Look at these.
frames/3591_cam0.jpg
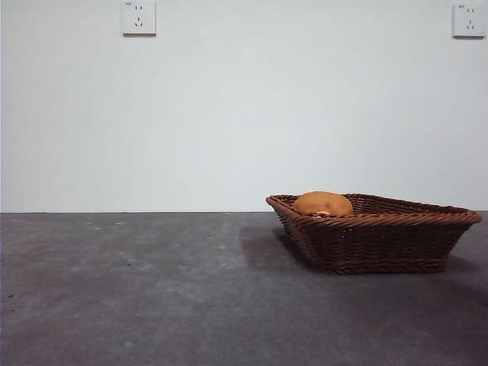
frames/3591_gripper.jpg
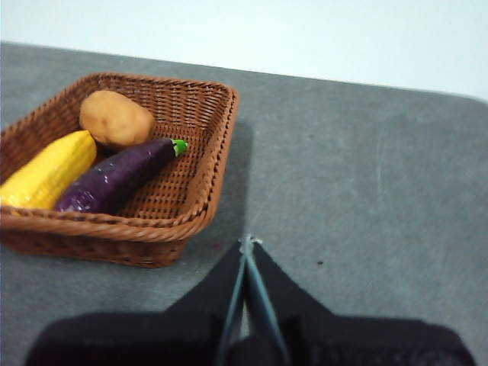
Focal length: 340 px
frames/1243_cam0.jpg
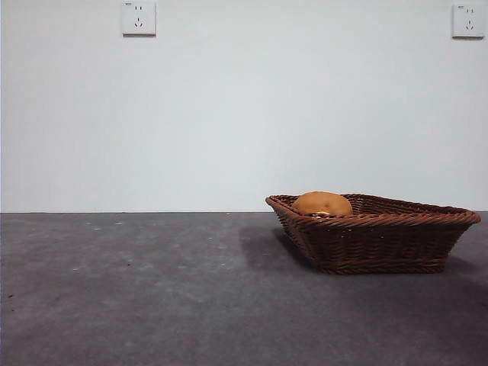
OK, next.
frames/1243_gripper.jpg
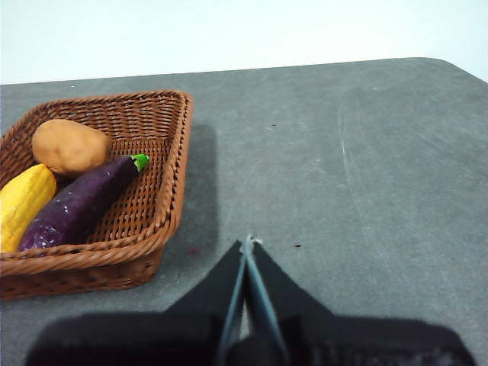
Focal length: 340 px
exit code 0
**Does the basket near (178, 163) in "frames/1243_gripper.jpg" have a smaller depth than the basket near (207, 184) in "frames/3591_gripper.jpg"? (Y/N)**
N.

